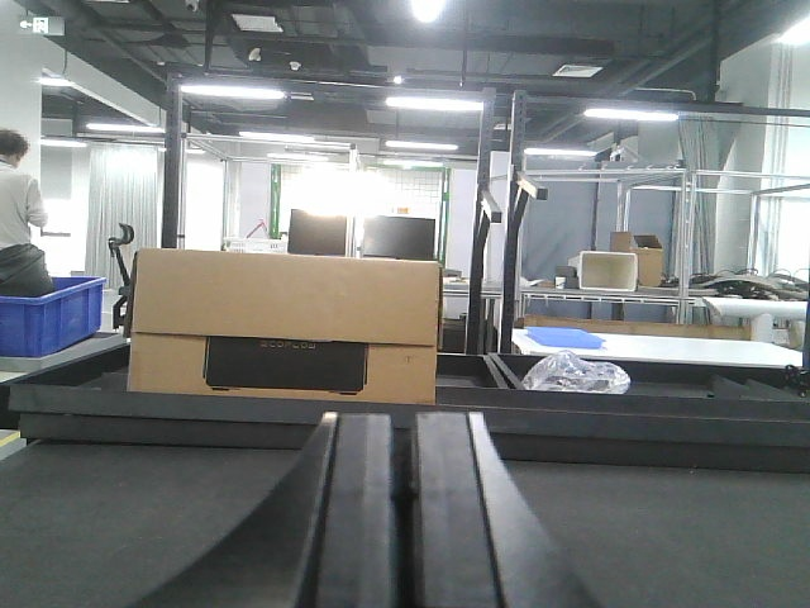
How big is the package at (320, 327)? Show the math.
Real size ≈ 46.0 cm
Edges: (134, 319), (437, 333)
Apparent size = √((437 - 134)² + (333 - 319)²) = 303 px
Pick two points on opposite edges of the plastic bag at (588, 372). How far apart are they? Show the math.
Real size ≈ 26.3 cm
Edges: (530, 369), (627, 374)
Apparent size = √((627 - 530)² + (374 - 369)²) = 97 px
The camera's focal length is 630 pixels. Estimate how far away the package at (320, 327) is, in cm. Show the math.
Distance = focal length · real size / apparent size = 630 · 46.0 / 303 = 95.6 cm
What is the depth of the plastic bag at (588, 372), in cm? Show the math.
Distance = focal length · real size / apparent size = 630 · 26.3 / 97 = 170.8 cm
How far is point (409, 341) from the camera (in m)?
0.988
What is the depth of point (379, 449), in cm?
9.8
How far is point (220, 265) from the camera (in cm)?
96.1
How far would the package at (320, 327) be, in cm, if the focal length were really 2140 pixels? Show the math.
Distance = focal length · real size / apparent size = 2140 · 46.0 / 303 = 324.9 cm
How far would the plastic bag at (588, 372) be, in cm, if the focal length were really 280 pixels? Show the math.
Distance = focal length · real size / apparent size = 280 · 26.3 / 97 = 75.9 cm
